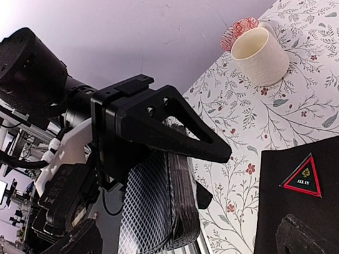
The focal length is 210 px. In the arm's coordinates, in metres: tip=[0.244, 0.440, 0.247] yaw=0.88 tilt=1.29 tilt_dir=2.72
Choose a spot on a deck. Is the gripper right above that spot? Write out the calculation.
Deck: pixel (154, 205)
Where the gripper would land: (308, 245)
Offset right in the picture ≈ -0.034 m
Offset up in the picture ≈ 0.024 m
Picture right, in the arm's axes = (cos(yaw), sin(yaw)) = (cos(0.88), sin(0.88)) = (0.637, 0.771)
Picture up, in the arm's axes = (-sin(yaw), cos(yaw)) = (-0.771, 0.637)
Move = offset right × picture right + offset up × picture up = -0.034 × (0.637, 0.771) + 0.024 × (-0.771, 0.637) = (-0.040, -0.011) m
Target = tip + move = (0.244, 0.440) + (-0.040, -0.011) = (0.204, 0.429) m
Length of the move = √((-0.040)² + (-0.011)²) = 0.041 m
Lined up (within 0.02 m)? 0.041 ≥ 0.02, so no
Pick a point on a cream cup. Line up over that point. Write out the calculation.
Cream cup: pixel (259, 52)
Where the gripper would land: (308, 245)
Offset right in the picture ≈ 0.047 m, after correcting for the viewing angle (in raw pixels, the point is left of the landing spot)
Offset up in the picture ≈ 0.306 m
Picture right, in the arm's axes = (cos(yaw), sin(yaw)) = (cos(0.88), sin(0.88)) = (0.637, 0.771)
Picture up, in the arm's axes = (-sin(yaw), cos(yaw)) = (-0.771, 0.637)
Move = offset right × picture right + offset up × picture up = 0.047 × (0.637, 0.771) + 0.306 × (-0.771, 0.637) = (-0.206, 0.231) m
Target = tip + move = (0.244, 0.440) + (-0.206, 0.231) = (0.038, 0.671) m
Length of the move = √((-0.206)² + 0.231²) = 0.310 m
Lined up before moving (within 0.02 m)? 0.310 ≥ 0.02, so no
